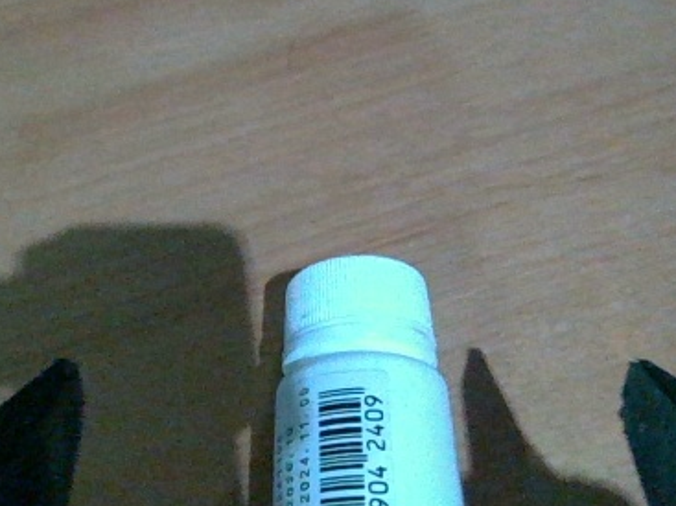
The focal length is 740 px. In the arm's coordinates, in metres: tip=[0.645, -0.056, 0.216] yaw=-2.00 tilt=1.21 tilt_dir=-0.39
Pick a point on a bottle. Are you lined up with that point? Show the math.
Bottle: at (365, 446)
Going straight down, the gripper lands at: (347, 432)
Offset right in the image ≈ 0.002 m
Offset up in the image ≈ -0.002 m
Image right, in the arm's axes = (cos(yaw), sin(yaw)) = (cos(-2.00), sin(-2.00)) = (-0.416, -0.909)
Image up, in the arm's axes = (-sin(yaw), cos(yaw)) = (0.909, -0.416)
Move = offset right × image right + offset up × image up = 0.002 × (-0.416, -0.909) + (-0.002) × (0.909, -0.416) = (-0.003, -0.001) m
Goal = tip + move = (0.645, -0.056) + (-0.003, -0.001) = (0.642, -0.057) m
Distance to move = √((-0.003)² + (-0.001)²) = 0.003 m
Lined up (within 0.02 m)? 0.003 < 0.02, so yes
